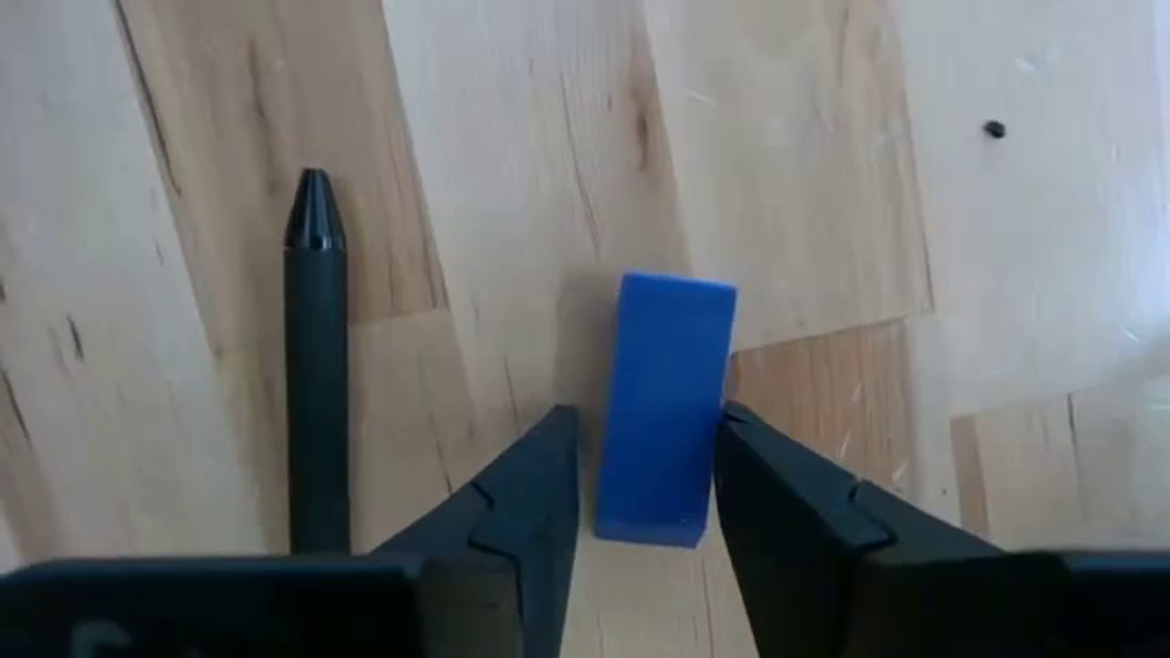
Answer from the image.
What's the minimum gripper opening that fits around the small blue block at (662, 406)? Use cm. 1.8cm wide.
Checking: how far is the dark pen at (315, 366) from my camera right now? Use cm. About 10.0cm from the camera.
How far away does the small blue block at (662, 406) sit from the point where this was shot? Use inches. Looks like 3.8in.
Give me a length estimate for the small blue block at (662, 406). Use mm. Probably 44mm.
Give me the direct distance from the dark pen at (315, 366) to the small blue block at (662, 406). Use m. ~0.059m
